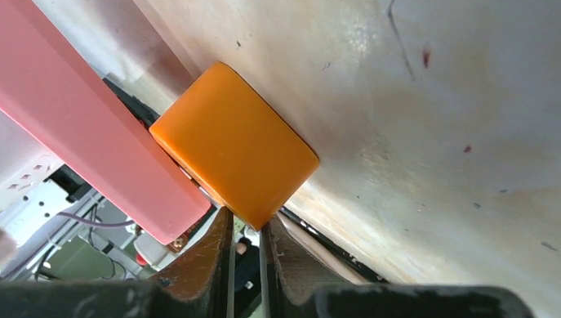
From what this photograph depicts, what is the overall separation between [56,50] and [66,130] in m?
0.03

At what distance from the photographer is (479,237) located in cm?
8.0

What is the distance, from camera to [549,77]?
3.9 centimetres

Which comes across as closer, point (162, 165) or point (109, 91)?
point (109, 91)

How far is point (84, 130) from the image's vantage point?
121mm

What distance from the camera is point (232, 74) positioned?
0.349ft

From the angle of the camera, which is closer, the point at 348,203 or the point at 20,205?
the point at 348,203

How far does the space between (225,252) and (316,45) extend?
60mm

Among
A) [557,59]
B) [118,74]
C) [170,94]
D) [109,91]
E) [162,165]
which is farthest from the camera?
[118,74]

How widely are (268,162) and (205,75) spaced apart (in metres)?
0.03

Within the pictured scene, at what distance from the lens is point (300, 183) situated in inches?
4.59

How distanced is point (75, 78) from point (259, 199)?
0.237 feet

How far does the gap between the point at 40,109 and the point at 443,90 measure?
0.12 metres

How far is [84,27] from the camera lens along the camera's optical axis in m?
0.27

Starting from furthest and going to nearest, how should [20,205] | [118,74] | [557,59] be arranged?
1. [20,205]
2. [118,74]
3. [557,59]

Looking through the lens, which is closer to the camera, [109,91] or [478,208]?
[478,208]

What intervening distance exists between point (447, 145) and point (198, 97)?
0.07 meters

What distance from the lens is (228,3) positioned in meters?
0.08

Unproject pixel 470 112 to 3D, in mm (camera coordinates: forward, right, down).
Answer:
(52, 27, -7)

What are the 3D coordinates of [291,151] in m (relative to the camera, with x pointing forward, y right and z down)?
(0.113, 0.003, -0.002)

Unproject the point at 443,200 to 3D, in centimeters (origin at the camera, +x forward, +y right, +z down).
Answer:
(7.9, 3.5, 0.9)

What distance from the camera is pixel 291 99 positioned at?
94 millimetres

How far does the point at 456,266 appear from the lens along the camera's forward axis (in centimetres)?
10.5
